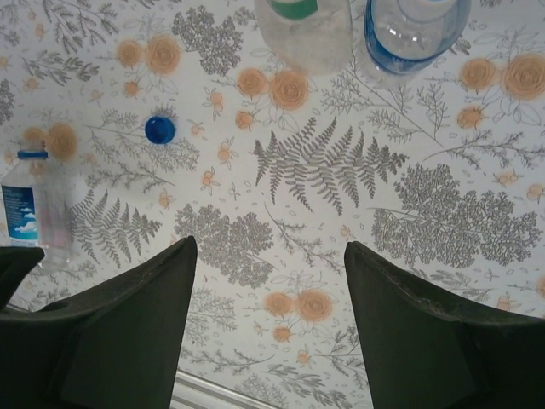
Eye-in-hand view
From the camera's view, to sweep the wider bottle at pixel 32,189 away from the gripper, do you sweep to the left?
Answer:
yes
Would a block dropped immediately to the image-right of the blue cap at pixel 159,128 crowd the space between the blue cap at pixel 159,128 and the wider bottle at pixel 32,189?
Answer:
no
